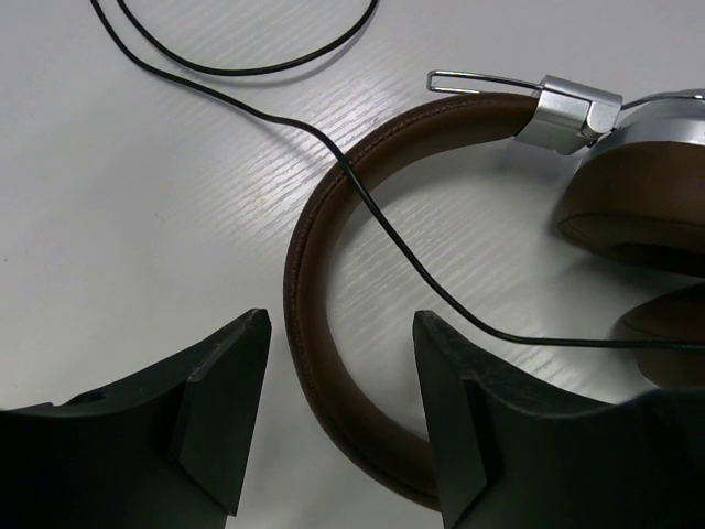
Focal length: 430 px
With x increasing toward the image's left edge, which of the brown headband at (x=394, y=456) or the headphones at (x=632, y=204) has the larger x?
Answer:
The brown headband.
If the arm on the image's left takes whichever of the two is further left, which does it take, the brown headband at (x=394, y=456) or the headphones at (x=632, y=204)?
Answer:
The brown headband.
